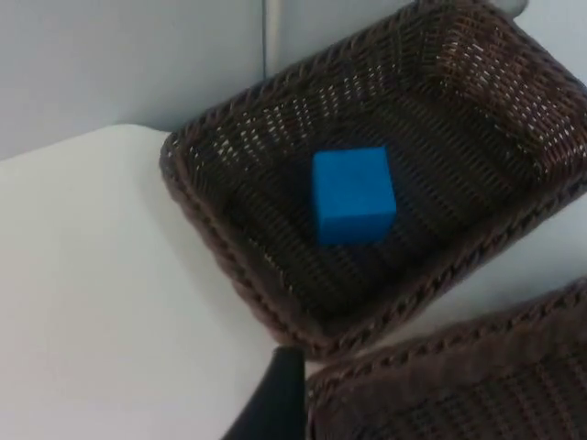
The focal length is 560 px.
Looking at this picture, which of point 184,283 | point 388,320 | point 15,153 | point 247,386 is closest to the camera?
point 388,320

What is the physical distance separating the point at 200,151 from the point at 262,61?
0.413 feet

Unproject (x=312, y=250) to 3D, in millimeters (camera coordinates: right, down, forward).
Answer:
(11, 14, 406)

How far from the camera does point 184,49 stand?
42.5 centimetres

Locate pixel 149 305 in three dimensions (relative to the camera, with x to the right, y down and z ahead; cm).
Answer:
(-10.5, 5.3, 40.2)

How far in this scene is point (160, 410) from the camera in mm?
373

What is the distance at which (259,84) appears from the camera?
1.294 ft

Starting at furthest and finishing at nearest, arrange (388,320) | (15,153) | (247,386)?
(15,153)
(247,386)
(388,320)

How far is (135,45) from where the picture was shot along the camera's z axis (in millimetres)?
401

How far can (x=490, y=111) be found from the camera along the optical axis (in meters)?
0.458

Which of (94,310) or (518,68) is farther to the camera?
(518,68)

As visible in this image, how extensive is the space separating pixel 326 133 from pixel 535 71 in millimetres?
163

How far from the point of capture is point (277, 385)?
9.5 cm

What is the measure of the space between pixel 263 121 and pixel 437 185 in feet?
0.464

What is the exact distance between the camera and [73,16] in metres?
0.360

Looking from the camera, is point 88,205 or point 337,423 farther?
point 88,205

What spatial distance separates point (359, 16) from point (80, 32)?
0.224 m

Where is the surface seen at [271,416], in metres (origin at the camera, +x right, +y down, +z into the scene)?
(-0.004, 0.028, 0.084)

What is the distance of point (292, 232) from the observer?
411mm

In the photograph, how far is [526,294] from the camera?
16.43 inches

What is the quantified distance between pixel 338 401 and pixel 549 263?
207mm

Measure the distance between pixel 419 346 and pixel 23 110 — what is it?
1.048 feet

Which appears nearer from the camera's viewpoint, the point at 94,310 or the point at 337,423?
the point at 337,423
